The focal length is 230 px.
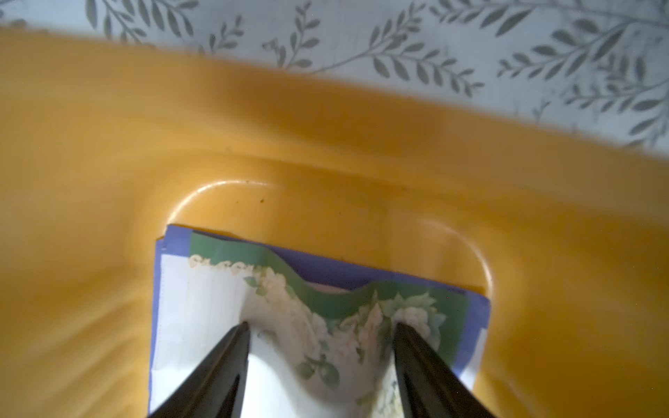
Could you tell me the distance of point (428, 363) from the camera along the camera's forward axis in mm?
76

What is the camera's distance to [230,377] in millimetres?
74

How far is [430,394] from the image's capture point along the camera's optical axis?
7.4cm

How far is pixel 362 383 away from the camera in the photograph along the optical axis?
3.47 inches

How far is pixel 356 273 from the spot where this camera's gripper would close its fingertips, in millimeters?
31

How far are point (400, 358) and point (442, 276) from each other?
3.5cm

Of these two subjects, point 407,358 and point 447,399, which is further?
point 407,358

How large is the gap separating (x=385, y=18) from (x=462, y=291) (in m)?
0.091

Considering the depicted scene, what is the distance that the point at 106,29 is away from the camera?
0.079 metres

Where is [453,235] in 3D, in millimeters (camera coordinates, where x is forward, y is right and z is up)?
(82, 45, -10)

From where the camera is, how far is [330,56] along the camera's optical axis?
7.9cm

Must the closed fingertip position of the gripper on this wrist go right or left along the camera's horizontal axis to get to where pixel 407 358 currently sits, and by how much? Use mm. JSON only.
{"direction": "right", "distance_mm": 30}

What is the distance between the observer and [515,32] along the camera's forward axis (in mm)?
76

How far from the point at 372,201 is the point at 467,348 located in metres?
0.064

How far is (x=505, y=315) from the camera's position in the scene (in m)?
0.088

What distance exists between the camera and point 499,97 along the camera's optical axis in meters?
0.080

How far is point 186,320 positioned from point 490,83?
0.135 meters

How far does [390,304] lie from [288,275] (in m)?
0.039

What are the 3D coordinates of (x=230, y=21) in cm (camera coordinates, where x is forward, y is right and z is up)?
(7.8, -3.1, 5.7)

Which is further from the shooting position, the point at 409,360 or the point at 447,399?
the point at 409,360

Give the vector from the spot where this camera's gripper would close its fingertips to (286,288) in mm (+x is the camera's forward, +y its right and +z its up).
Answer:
(-10, -15, 22)

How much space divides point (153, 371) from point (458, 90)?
15.7 cm

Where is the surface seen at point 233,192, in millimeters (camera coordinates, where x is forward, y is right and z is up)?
(86, -33, 4)
